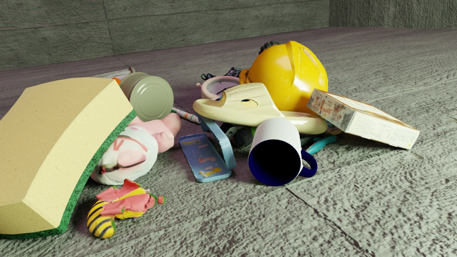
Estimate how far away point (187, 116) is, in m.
0.844
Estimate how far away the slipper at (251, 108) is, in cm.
61.7
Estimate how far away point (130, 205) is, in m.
0.427
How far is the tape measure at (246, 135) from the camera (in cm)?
64.6
